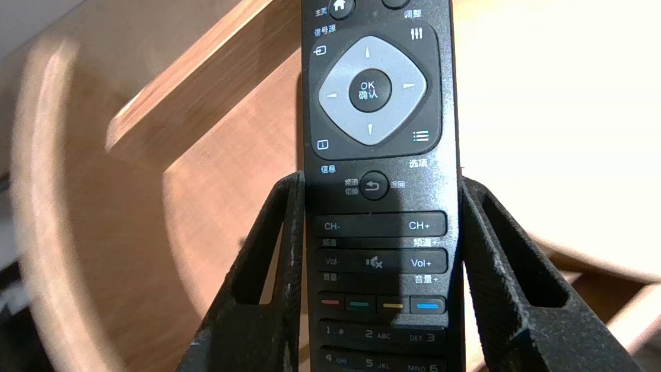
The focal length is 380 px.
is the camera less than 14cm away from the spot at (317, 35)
Yes.
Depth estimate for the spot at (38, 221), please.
I'd estimate 17.9cm.
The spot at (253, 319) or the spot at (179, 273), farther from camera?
My answer is the spot at (179, 273).
